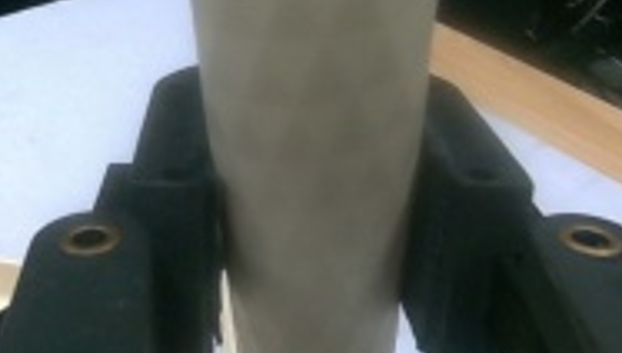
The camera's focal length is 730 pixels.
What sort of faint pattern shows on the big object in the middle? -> Faint diamond-like or triangular facets
The spot at pixel x=470, y=81 is how far from the camera? In cm, please. -> About 45.1 cm.
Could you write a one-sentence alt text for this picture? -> A blurry close-up of a smooth upright object between two dark gripper jaws, above a pale surface.
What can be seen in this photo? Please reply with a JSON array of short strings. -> ["greyish-beige upright object", "two dark gripper jaws", "brass-coloured rings around holes", "white surface", "light wood-coloured strip", "dark cluttered area in the top right corner"]
